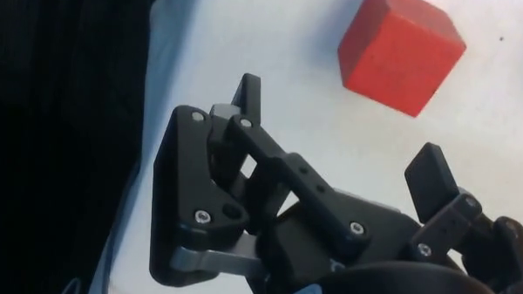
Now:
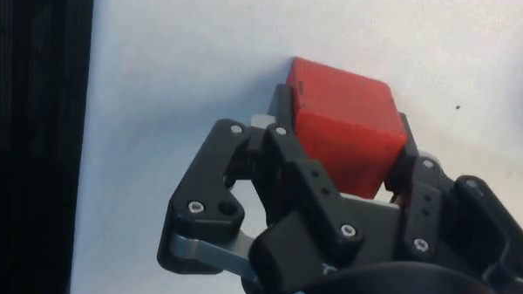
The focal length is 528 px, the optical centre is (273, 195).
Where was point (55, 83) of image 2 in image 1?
[70, 35]
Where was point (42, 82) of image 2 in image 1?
[57, 33]
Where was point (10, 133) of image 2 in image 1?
[20, 81]
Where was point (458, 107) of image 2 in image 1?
[501, 39]
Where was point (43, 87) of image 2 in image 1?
[57, 38]
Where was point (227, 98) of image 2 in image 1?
[312, 14]
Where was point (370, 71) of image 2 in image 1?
[436, 0]
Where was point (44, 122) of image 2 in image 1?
[55, 73]
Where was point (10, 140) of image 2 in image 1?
[19, 88]
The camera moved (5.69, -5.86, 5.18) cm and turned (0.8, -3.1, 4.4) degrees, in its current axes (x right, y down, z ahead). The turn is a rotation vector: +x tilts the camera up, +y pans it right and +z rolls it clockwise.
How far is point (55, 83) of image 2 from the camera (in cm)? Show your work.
Same point in image 1: (70, 35)
Lens distortion: small
Without the rotation = (70, 35) rotated by (-0.8, 3.1, -4.4) degrees = (92, 61)
Shift in x = 92 − 55 = 37 px
Pixels from centre = 92 − 273 = -181 px
Depth = (focal length × move right − pixels from centre × move ahead) ÷ shift = (528 × 5.69 − (-181) × 5.18) ÷ 37 = (3004.32 − (-937.58)) ÷ 37 = 3941.9 ÷ 37 = 106.5 cm
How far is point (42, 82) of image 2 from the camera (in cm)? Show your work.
Same point in image 1: (57, 33)
Lens distortion: small
Without the rotation = (57, 33) rotated by (-0.8, 3.1, -4.4) degrees = (79, 60)
Shift in x = 79 − 42 = 37 px
Pixels from centre = 79 − 273 = -194 px
Depth = (focal length × move right − pixels from centre × move ahead) ÷ shift = (528 × 5.69 − (-194) × 5.18) ÷ 37 = (3004.32 − (-1004.92)) ÷ 37 = 4009.24 ÷ 37 = 108.4 cm
